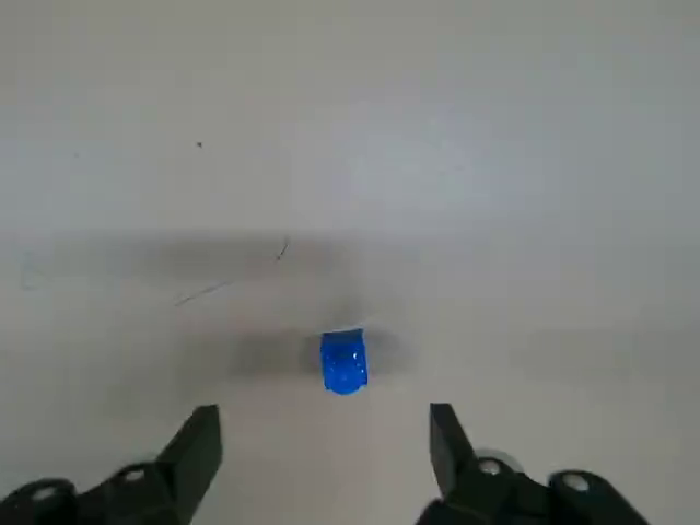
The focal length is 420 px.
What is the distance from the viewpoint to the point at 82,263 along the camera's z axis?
1.027 ft

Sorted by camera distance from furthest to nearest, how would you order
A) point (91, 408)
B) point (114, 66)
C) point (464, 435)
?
point (91, 408) → point (114, 66) → point (464, 435)

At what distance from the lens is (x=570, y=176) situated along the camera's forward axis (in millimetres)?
312

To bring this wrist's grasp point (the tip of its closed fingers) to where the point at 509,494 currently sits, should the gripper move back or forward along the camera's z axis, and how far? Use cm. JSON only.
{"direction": "back", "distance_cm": 6.5}

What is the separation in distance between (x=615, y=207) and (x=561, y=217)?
41 mm

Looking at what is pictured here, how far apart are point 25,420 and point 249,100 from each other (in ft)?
0.982

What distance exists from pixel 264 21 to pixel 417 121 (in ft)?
0.420

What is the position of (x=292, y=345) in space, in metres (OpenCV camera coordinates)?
(-0.045, 0.062, 0.325)

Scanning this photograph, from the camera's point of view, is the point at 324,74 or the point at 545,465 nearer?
the point at 324,74

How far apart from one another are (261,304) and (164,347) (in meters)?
0.082

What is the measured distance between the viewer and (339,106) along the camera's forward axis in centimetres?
30.3

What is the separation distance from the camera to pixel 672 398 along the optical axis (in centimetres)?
33.4

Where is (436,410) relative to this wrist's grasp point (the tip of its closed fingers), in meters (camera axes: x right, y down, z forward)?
(0.036, -0.008, -0.020)

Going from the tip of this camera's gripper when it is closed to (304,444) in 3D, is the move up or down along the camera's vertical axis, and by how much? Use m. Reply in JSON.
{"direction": "down", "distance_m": 0.088}

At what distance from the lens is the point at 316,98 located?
0.302 m

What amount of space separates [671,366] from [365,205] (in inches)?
10.71

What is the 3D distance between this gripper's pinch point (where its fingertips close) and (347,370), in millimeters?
112

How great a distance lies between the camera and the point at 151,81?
298 millimetres

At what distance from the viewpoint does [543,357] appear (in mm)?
329

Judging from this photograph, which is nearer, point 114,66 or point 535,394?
point 114,66

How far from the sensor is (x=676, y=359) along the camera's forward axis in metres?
0.330

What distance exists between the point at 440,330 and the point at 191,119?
0.789 feet

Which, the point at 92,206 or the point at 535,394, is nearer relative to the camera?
the point at 92,206

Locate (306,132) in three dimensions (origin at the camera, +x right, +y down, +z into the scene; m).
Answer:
(-0.032, -0.095, 0.305)

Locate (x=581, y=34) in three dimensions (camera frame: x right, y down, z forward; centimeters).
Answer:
(16.4, -16.4, 29.9)

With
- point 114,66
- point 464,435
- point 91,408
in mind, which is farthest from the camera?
point 91,408

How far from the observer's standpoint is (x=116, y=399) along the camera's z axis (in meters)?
0.326
